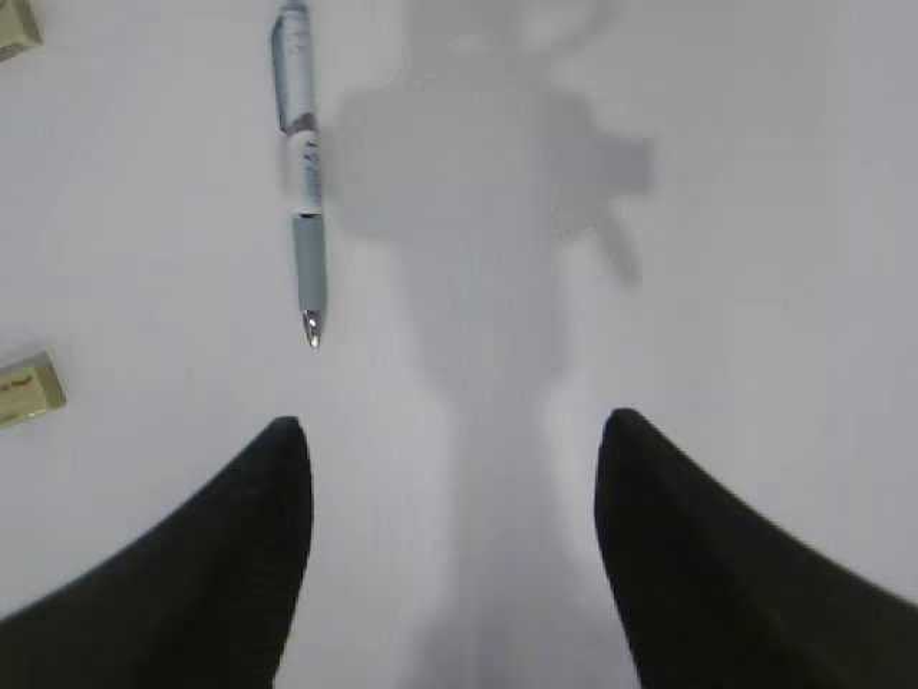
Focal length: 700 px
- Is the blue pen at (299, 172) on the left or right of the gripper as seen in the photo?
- left
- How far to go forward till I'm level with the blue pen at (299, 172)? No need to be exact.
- approx. 18 centimeters
